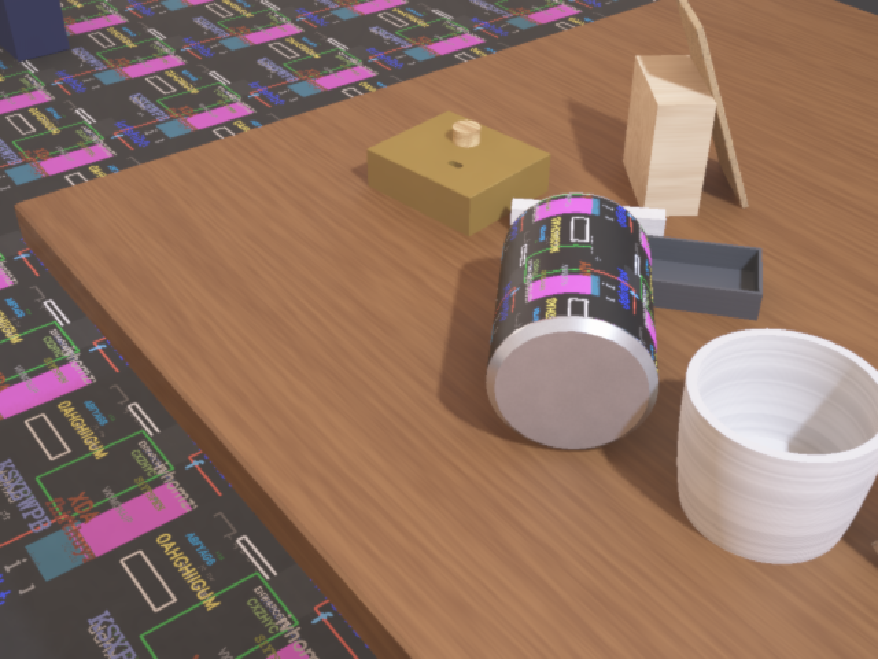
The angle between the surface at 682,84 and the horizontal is 0 degrees.
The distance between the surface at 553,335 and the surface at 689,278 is 17.6cm.
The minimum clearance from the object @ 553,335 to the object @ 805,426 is 1.2cm.
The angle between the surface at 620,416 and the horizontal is 90 degrees.
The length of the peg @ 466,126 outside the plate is 1.0cm.
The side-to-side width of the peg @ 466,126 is 1.7cm.
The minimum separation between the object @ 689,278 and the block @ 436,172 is 7.7cm.
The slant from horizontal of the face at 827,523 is 84 degrees.
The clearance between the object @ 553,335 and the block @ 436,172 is 7.2cm.
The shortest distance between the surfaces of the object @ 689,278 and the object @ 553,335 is 1.1cm.
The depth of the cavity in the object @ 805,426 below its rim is 5.4cm.
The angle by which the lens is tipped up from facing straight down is 53 degrees.
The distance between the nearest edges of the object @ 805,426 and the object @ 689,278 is 9.4cm.
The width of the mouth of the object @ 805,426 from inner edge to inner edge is 7.3cm.
